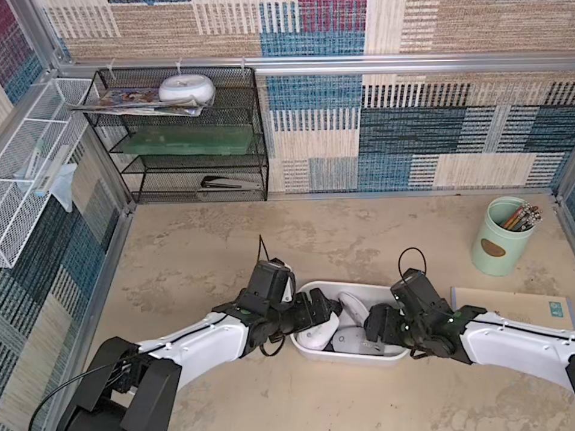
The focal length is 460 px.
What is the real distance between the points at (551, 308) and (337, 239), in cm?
51.0
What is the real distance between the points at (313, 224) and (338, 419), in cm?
49.0
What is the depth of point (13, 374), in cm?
82.1
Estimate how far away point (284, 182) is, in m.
1.229
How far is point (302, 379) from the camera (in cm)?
91.1
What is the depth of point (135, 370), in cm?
51.0
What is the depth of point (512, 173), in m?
1.231
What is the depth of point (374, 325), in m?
0.843
